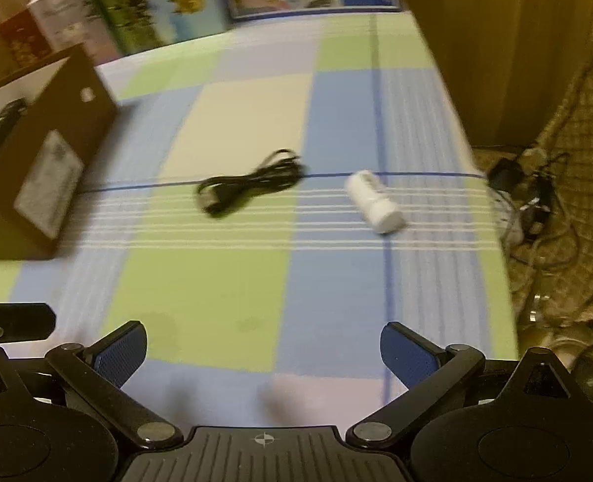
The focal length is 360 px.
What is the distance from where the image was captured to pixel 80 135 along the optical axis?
37.0cm

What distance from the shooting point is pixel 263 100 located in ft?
1.332

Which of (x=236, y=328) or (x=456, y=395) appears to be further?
(x=236, y=328)

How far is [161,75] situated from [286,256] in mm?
380

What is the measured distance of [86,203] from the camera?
364mm

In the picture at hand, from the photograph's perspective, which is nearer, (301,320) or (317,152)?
(301,320)

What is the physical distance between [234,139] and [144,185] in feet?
0.349

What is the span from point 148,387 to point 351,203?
217 millimetres

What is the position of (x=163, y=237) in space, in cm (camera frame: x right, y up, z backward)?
(-11.9, 0.3, -31.8)

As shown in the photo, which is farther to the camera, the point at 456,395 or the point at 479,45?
the point at 479,45

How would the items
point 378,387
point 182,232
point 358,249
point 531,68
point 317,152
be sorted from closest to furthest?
point 378,387
point 358,249
point 182,232
point 317,152
point 531,68

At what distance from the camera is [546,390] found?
7.0 centimetres

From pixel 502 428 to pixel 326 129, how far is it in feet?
1.119

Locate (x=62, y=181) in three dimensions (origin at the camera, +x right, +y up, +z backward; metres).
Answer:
(-0.251, 0.064, -0.340)

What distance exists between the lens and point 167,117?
422mm

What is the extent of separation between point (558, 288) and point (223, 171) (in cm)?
61.0

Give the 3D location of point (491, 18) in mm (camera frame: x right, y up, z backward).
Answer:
(397, 433, -563)

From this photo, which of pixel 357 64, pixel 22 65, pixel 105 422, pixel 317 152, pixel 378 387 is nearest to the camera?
pixel 105 422

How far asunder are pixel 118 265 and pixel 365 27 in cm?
46.2

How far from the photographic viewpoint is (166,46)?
54.8 centimetres

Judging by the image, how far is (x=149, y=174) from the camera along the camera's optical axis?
36.9 cm

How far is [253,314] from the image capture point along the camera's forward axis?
26.5cm

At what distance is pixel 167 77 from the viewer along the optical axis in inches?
18.94
